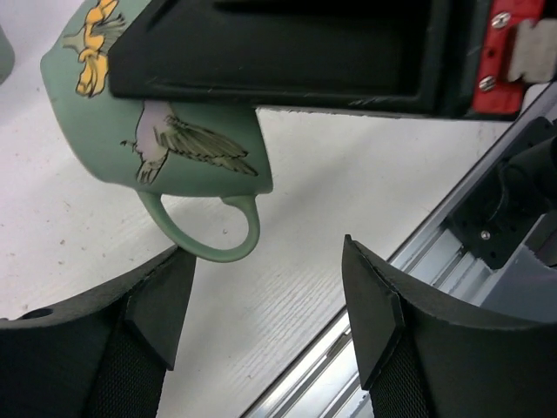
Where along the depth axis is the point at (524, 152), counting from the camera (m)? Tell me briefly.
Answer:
The z-distance from the camera to the point at (524, 152) is 0.337 meters.
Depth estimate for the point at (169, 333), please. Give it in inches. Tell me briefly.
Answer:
The z-distance from the camera to the point at (169, 333) is 4.4 inches.
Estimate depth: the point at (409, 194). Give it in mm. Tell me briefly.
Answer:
Relative to the camera, the point at (409, 194) sits at a depth of 339 millimeters.
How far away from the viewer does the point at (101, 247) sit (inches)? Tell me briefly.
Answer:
From where the picture was taken, the point at (101, 247) is about 10.2 inches away.
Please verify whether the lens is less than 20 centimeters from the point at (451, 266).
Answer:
no
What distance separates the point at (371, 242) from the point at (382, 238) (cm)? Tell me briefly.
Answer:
A string stretched from the point at (371, 242) to the point at (382, 238) would measure 1.3 centimeters.
